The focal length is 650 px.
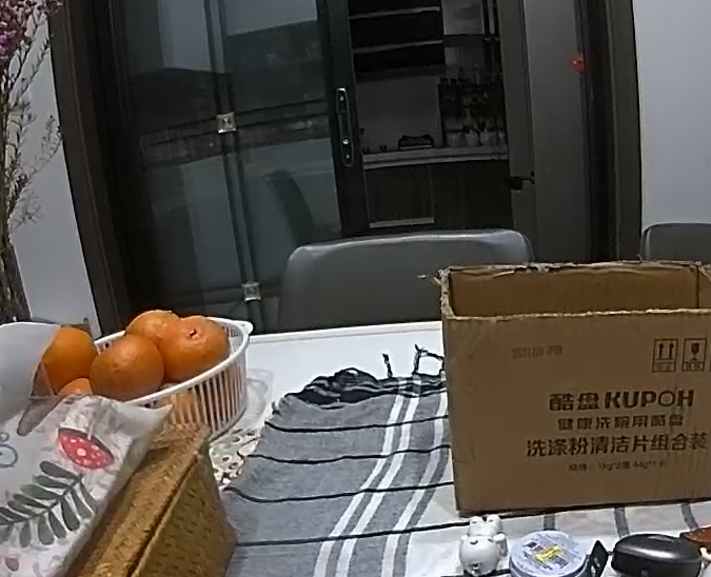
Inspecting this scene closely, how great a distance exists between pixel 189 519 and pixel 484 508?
0.208m

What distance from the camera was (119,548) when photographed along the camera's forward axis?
1.005 ft

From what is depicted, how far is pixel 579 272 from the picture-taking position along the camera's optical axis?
1.710 feet

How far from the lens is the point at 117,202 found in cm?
186.4

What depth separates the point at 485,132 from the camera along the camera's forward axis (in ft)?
11.864

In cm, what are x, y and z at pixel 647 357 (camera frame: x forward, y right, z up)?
(38.6, 18.7, -3.9)

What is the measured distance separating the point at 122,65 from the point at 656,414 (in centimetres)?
178.6

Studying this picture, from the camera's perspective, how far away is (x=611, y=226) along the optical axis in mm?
1632

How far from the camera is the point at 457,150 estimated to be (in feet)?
11.651

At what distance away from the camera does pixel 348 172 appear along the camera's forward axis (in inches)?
68.70

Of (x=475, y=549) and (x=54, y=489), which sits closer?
(x=54, y=489)

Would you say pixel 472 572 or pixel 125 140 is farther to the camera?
pixel 125 140

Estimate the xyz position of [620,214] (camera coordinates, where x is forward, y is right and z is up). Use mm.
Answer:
(1589, 679, 217)

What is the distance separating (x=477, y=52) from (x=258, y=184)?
2211 mm

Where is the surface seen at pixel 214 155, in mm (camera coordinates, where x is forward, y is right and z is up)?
(1801, -400, 390)

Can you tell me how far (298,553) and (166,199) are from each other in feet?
5.227

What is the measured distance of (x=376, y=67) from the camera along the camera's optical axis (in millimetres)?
3634

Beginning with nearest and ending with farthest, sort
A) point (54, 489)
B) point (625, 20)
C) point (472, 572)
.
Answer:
point (54, 489) → point (472, 572) → point (625, 20)

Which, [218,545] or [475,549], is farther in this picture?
[218,545]

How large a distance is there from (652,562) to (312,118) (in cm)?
157.7

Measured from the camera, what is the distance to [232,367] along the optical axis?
2.051 feet

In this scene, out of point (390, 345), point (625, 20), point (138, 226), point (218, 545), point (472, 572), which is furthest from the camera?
point (138, 226)

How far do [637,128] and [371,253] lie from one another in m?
0.984
